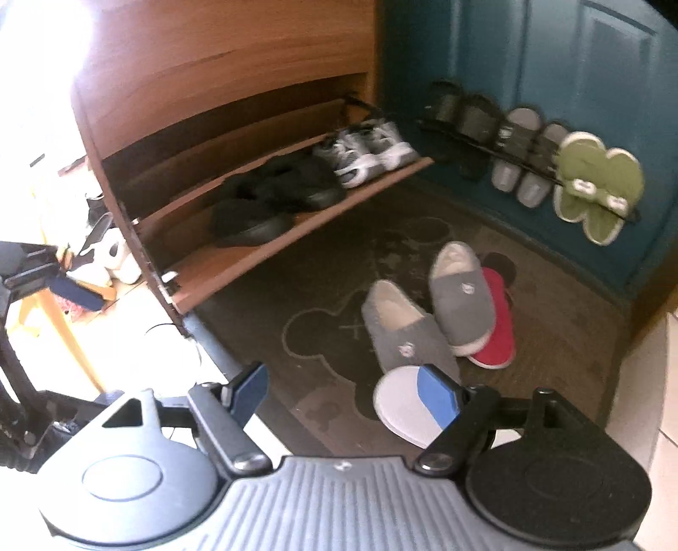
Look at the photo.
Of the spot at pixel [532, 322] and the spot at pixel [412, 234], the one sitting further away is the spot at pixel [412, 234].
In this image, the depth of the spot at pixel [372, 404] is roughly 0.499 m.
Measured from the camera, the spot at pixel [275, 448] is 0.454 m away.
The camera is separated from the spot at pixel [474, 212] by 0.864 m.
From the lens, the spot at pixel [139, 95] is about 0.300 m away.
